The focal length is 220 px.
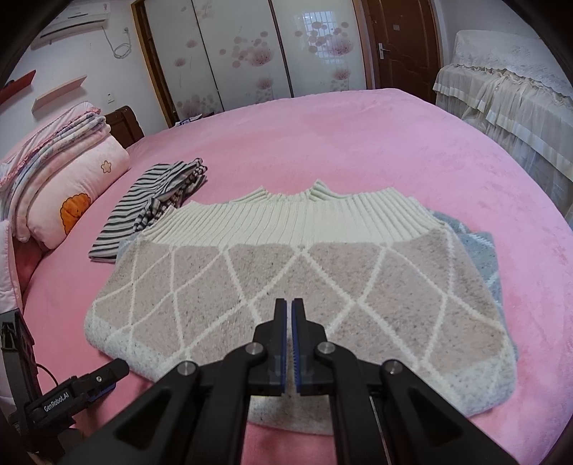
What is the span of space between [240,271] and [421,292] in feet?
0.54

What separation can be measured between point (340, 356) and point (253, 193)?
289 millimetres

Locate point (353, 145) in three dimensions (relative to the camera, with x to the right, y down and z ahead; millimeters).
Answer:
(139, -216, 417)

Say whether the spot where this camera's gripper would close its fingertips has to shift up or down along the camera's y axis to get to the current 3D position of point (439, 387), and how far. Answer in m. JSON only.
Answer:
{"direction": "down", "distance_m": 0.066}

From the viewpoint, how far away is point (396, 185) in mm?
292

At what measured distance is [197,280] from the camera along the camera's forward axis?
8.03 inches

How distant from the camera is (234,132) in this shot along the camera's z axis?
733 mm

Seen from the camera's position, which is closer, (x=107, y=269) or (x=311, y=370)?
(x=311, y=370)

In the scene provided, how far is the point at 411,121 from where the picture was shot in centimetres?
49.9

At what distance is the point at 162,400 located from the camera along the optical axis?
1.92 inches

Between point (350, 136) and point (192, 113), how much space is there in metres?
2.18

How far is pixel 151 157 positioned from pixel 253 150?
2.306ft

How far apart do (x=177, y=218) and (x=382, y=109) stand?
0.77m

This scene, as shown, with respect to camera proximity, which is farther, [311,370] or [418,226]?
[418,226]

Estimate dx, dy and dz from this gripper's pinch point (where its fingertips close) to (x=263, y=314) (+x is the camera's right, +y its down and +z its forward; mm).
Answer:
(-20, 16, 34)

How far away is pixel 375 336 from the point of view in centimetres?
14.2

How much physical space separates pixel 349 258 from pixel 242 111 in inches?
49.69

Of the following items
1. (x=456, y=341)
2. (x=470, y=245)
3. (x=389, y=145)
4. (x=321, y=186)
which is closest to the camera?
(x=456, y=341)

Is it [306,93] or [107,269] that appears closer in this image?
[107,269]

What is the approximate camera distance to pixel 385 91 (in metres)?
0.95

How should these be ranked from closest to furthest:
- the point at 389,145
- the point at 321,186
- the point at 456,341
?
the point at 456,341
the point at 321,186
the point at 389,145

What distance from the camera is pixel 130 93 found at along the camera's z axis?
127.5 centimetres

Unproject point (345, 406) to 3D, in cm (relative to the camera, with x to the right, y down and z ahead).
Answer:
(1.6, 4.5, 4.8)

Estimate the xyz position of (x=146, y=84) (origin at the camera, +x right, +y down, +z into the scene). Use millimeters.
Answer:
(-1467, -1693, 1432)

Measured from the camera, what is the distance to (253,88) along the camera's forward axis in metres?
1.65

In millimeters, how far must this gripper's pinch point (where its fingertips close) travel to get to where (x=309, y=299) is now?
47

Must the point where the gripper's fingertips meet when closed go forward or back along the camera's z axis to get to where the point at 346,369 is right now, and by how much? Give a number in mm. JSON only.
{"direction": "back", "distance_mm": 65}
